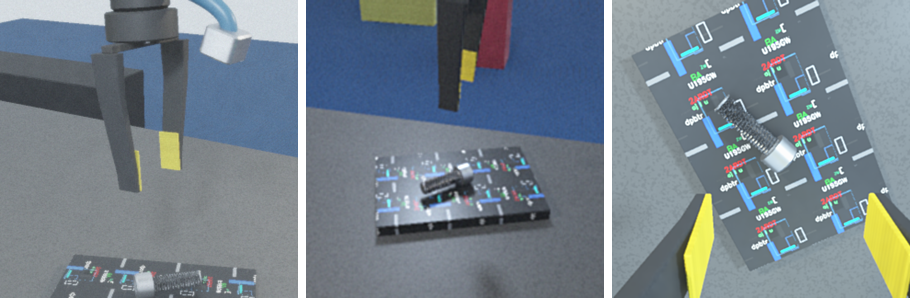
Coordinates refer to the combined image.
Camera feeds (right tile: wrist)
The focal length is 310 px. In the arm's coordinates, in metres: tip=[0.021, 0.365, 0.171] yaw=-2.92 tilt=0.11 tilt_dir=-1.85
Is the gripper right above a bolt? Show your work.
Bolt: at (766, 142)
Going straight down, the gripper lands at: (769, 146)
Gap right in the image ~ -0.002 m
Gap up in the image ~ 0.004 m
Image right, in the arm's axes = (cos(yaw), sin(yaw)) = (cos(-2.92), sin(-2.92)) = (-0.976, -0.220)
Image up, in the arm's axes = (-sin(yaw), cos(yaw)) = (0.220, -0.976)
Move = gap right * image right + gap up * image up = -0.002 * (-0.976, -0.220) + 0.004 * (0.220, -0.976) = (0.003, -0.003) m
Goal = tip + move = (0.021, 0.365) + (0.003, -0.003) = (0.024, 0.362) m
Length of the move = sqrt(0.003**2 + (-0.003)**2) = 0.004 m
Lined up (within 0.02 m)? 0.004 < 0.02, so yes
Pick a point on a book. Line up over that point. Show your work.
Book: at (790, 102)
Going straight down, the gripper lands at: (769, 146)
Gap right in the image ~ 0.017 m
Gap up in the image ~ 0.030 m
Image right, in the arm's axes = (cos(yaw), sin(yaw)) = (cos(-2.92), sin(-2.92)) = (-0.976, -0.220)
Image up, in the arm's axes = (-sin(yaw), cos(yaw)) = (0.220, -0.976)
Move = gap right * image right + gap up * image up = 0.017 * (-0.976, -0.220) + 0.030 * (0.220, -0.976) = (-0.010, -0.033) m
Goal = tip + move = (0.021, 0.365) + (-0.010, -0.033) = (0.011, 0.332) m
Length of the move = sqrt((-0.010)**2 + (-0.033)**2) = 0.034 m
Already lined up (within 0.02 m)? 0.034 >= 0.02, so no
